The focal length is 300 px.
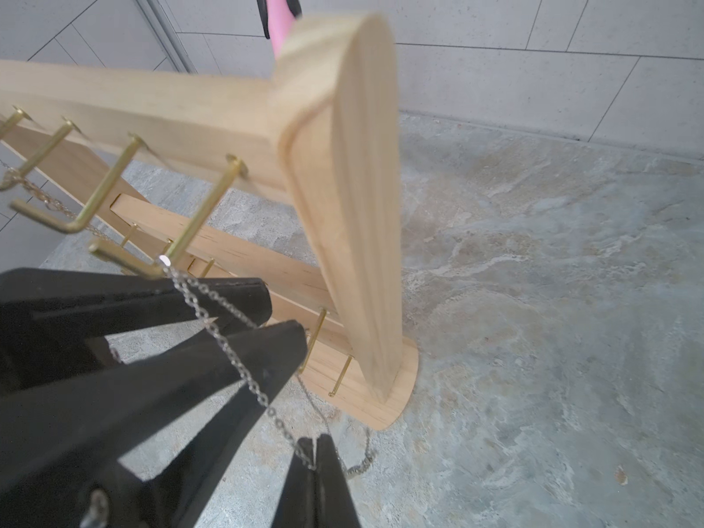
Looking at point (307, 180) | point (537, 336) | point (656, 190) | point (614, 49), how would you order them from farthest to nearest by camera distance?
point (656, 190) > point (614, 49) > point (537, 336) > point (307, 180)

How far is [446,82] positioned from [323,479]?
1.481ft

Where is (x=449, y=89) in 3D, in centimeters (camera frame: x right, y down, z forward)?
(12.2, -21.0, 41.7)

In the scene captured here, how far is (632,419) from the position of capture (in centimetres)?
26.1

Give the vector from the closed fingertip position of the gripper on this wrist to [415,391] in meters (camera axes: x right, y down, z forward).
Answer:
(0.070, 0.059, 0.196)

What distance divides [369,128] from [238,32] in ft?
2.018

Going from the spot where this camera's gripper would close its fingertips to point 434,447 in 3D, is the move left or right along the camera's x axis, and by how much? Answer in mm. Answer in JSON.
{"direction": "right", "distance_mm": 83}

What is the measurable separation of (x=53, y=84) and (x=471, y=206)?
14.58 inches

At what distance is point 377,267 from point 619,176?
39.5 cm

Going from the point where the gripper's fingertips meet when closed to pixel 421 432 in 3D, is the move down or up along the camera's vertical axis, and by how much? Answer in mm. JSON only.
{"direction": "down", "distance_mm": 87}

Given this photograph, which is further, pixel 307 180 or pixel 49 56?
pixel 49 56

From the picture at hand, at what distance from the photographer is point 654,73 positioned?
328 millimetres

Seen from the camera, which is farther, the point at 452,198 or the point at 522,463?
the point at 452,198

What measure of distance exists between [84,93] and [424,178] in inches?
14.61

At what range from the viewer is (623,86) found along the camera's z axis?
343mm

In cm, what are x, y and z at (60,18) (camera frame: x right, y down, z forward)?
(-48.5, -38.2, 44.9)

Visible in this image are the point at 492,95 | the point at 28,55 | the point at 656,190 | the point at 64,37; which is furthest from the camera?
the point at 64,37

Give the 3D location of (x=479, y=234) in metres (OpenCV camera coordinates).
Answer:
(0.138, -0.029, 0.355)

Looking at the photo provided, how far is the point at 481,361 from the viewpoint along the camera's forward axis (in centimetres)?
29.3

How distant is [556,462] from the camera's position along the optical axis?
252mm

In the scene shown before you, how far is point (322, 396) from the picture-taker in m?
0.287

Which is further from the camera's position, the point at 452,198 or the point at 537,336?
the point at 452,198

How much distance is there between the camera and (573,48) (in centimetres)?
33.5

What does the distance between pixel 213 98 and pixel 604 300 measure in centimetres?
36.0

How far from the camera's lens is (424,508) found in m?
0.245

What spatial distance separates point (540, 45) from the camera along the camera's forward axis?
34.4cm

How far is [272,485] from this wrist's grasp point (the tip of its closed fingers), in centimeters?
23.2
